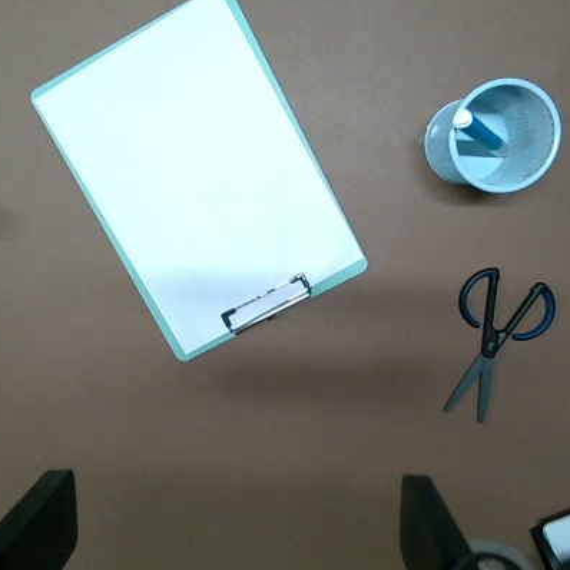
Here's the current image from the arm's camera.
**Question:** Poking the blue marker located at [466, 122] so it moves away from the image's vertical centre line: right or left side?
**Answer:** left

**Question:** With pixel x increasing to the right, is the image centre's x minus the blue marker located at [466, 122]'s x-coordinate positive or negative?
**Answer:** negative

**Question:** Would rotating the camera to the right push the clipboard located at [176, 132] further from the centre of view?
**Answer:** yes

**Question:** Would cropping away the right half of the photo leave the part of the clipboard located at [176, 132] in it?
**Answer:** yes

